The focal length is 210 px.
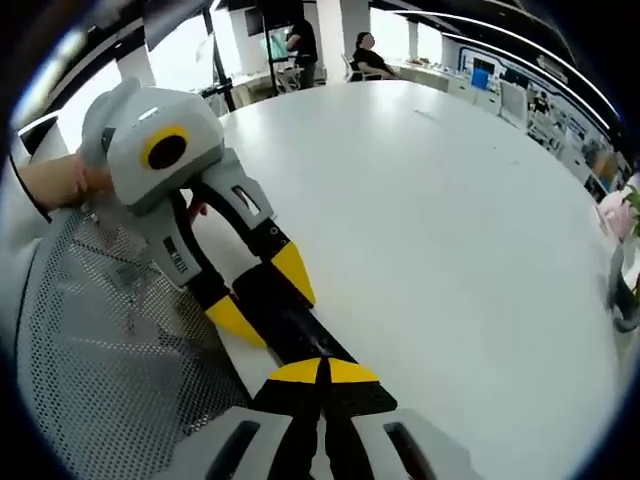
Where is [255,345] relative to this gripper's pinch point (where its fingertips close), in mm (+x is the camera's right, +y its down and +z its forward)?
(-62, 13, 18)

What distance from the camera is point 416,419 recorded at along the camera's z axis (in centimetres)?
4.7

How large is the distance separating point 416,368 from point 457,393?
4.3 centimetres

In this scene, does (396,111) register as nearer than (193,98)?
No

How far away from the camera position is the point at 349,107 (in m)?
0.432

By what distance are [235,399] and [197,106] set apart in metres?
0.199

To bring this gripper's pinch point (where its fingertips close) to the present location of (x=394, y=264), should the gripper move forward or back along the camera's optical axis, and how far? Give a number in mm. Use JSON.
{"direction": "forward", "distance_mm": 49}

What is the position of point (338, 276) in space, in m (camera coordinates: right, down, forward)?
(0.014, 0.017, 0.176)

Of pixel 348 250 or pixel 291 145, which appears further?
pixel 291 145

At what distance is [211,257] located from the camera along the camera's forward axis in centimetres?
19.6

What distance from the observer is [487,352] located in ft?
0.395

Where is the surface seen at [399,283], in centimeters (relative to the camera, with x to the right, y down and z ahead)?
(6.5, 2.2, 16.7)

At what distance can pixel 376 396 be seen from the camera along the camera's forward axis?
0.066m

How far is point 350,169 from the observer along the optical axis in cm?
26.1

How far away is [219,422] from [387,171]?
0.293 meters

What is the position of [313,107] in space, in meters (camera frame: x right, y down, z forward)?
(-0.022, -0.391, 0.453)

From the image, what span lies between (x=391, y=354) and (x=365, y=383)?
6.9 centimetres

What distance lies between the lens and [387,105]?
1.455ft

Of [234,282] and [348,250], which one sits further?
[348,250]

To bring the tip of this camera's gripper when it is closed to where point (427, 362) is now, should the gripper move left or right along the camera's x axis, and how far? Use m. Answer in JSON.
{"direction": "right", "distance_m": 0.067}

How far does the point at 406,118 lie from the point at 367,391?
0.514m

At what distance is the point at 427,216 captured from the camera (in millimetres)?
205

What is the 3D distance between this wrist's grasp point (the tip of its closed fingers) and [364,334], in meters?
0.028

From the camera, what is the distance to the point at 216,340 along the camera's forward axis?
0.158 metres

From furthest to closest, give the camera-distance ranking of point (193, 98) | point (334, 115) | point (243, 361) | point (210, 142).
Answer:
point (334, 115) > point (243, 361) > point (210, 142) > point (193, 98)

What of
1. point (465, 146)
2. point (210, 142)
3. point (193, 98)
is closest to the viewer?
point (193, 98)

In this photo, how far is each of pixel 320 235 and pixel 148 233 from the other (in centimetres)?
15.0
